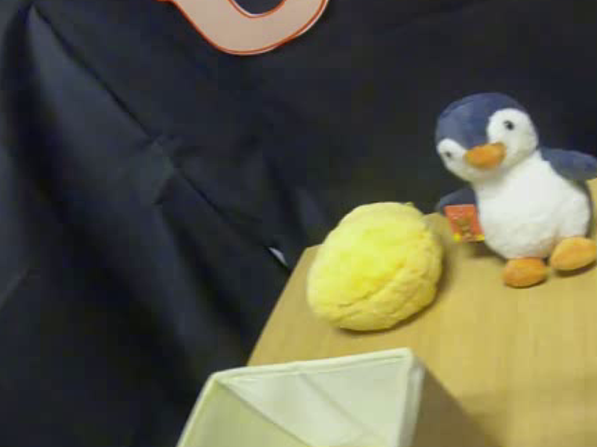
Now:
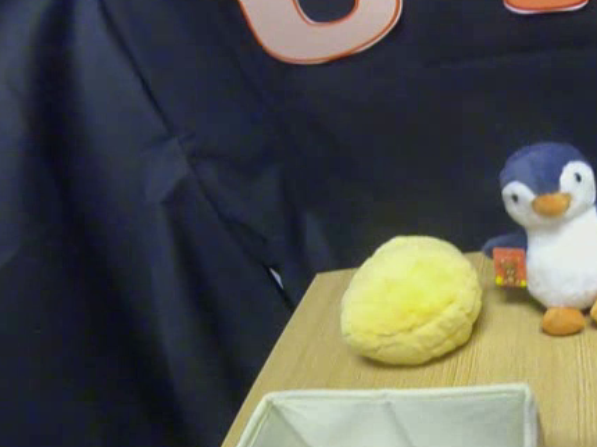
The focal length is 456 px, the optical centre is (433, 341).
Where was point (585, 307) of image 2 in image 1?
[544, 256]
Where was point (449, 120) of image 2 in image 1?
[403, 83]
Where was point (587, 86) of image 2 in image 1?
[531, 30]
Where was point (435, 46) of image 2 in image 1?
[373, 16]
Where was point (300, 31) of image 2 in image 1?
[242, 24]
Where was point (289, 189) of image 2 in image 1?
[274, 171]
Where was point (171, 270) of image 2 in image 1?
[175, 263]
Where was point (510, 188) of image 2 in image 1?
[442, 145]
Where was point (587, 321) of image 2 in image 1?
[550, 270]
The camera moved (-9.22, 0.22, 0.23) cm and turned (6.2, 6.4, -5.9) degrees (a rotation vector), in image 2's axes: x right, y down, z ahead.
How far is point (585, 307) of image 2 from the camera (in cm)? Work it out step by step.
Match in image 1: (544, 256)
Lens distortion: too large to triangulate
Estimated depth ≈ 47.8 cm
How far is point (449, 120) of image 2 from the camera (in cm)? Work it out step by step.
Match in image 1: (403, 83)
Lens distortion: too large to triangulate
Estimated depth ≈ 61.1 cm
